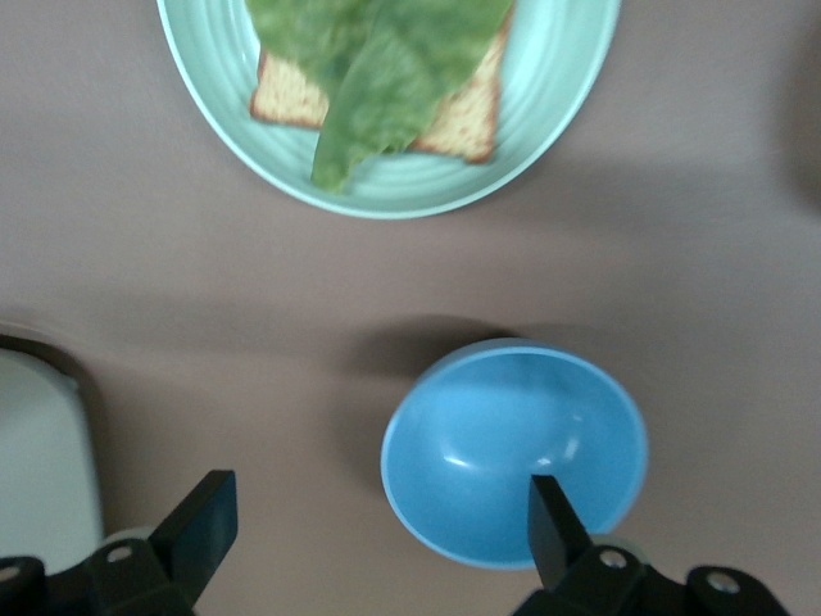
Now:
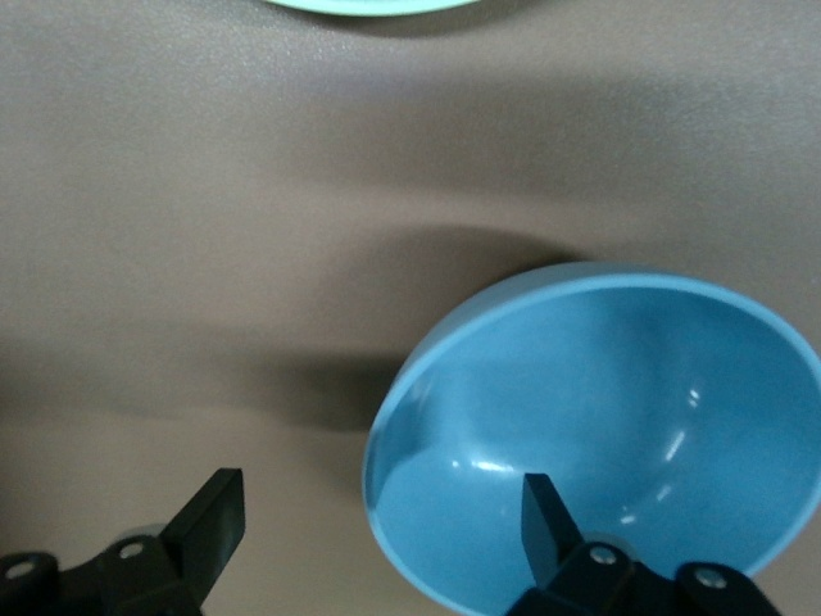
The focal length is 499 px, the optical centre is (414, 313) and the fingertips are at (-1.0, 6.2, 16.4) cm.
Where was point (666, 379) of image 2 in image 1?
[566, 407]
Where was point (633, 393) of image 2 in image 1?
[548, 416]
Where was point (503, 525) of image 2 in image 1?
[468, 500]
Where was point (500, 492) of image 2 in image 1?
[466, 478]
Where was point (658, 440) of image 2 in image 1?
[560, 445]
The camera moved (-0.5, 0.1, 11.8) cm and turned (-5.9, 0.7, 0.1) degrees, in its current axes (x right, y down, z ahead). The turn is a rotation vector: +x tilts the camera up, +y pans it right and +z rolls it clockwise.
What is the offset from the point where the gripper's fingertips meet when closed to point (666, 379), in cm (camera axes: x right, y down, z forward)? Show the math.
Same point in image 1: (566, 407)
Lens distortion: small
Without the rotation = (566, 407) rotated by (5.9, -0.7, -0.1) degrees = (557, 354)
Parallax in x = 557 − 666 = -109 px
Pixels from centre = 557 − 414 = 143 px
Depth = (focal length × move right − pixels from centre × move ahead) / parallax = (499 × (-0.5) − 143 × 11.8) / (-109) = (-249.5 − 1687.4) / (-109) = -1936.9 / (-109) = 17.8 cm
Right of the camera = (x − centre x) × depth / focal length = (666 − 414) × 17.8 / 499 = 9.0 cm
Down from the camera = (y − centre y) × depth / focal length = (379 − 313) × 17.8 / 499 = 2.4 cm
Offset = (right, down, depth) − fingertips = (9.0, 2.4, 17.8) − (-1.0, 6.2, 16.4) = (10.0, -3.8, 1.4) cm
If I closed now, would that point be between the fingertips? no
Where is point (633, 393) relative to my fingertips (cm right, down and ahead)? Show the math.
Same point in image 1: (548, 416)
Lens distortion: small
Without the rotation = (548, 416) rotated by (5.9, -0.7, -0.1) degrees = (540, 363)
Parallax in x = 540 − 633 = -93 px
Pixels from centre = 540 − 414 = 126 px
Depth = (focal length × move right − pixels from centre × move ahead) / parallax = (499 × (-0.5) − 126 × 11.8) / (-93) = (-249.5 − 1486.8) / (-93) = -1736.3 / (-93) = 18.7 cm
Right of the camera = (x − centre x) × depth / focal length = (633 − 414) × 18.7 / 499 = 8.2 cm
Down from the camera = (y − centre y) × depth / focal length = (393 − 313) × 18.7 / 499 = 3.0 cm
Offset = (right, down, depth) − fingertips = (8.2, 3.0, 18.7) − (-1.0, 6.2, 16.4) = (9.2, -3.2, 2.3) cm
If I closed now, would that point be between the fingertips? no
